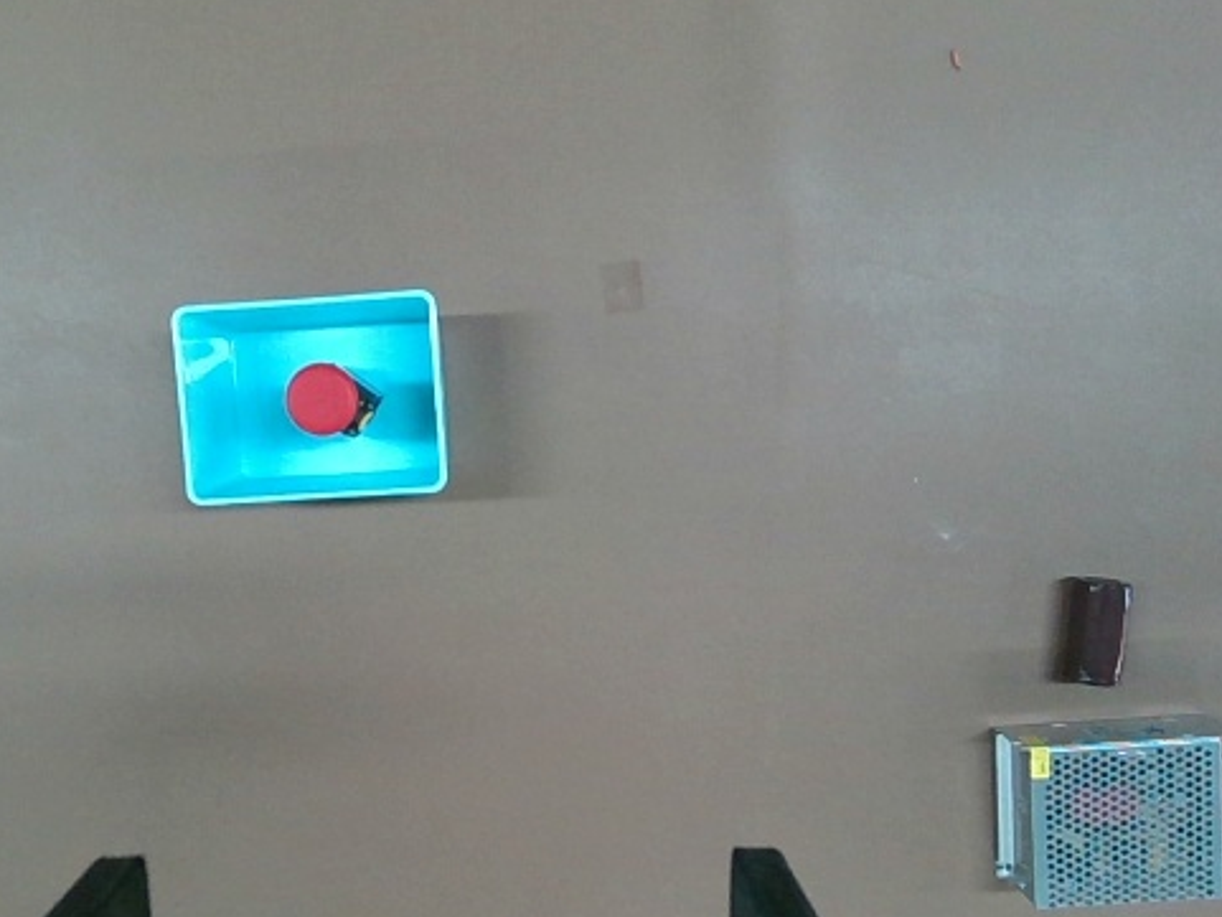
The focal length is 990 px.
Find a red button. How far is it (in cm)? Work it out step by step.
Position in the image: (326, 400)
Opposite edges: (303, 431), (349, 374)
Apparent size = sqrt((349 - 303)^2 + (431 - 374)^2) = 73 px
Real size: about 3.9 cm
Distance from the camera = focal length * real size / apparent size = 990 * 3.9 / 73 = 52.9 cm
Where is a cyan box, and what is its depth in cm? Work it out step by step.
Position in the image: (209, 402)
Opposite edges: (182, 409), (443, 390)
Apparent size = sqrt((443 - 182)^2 + (409 - 390)^2) = 262 px
Real size: about 15.2 cm
Distance from the camera = focal length * real size / apparent size = 990 * 15.2 / 262 = 57.4 cm
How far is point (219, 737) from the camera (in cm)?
62.6
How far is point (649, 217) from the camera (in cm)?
58.3
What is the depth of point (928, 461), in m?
0.590
